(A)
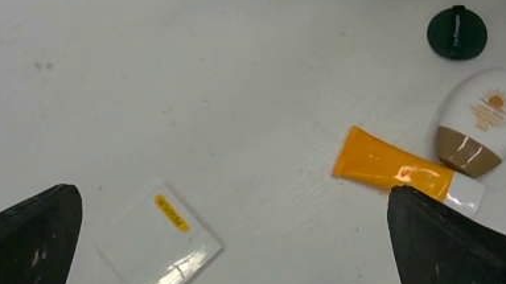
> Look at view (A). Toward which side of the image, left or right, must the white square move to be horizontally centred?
right
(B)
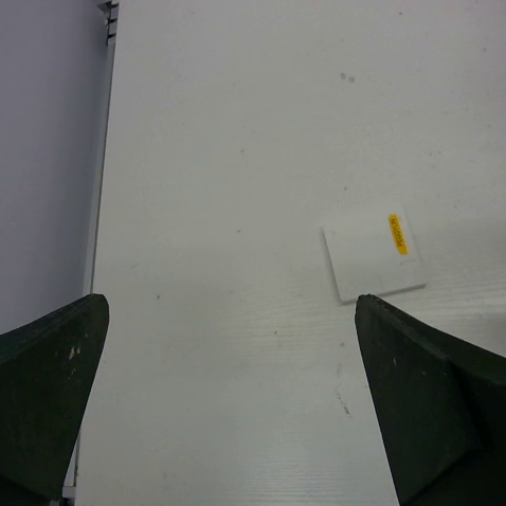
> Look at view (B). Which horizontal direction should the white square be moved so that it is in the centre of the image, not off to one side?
left
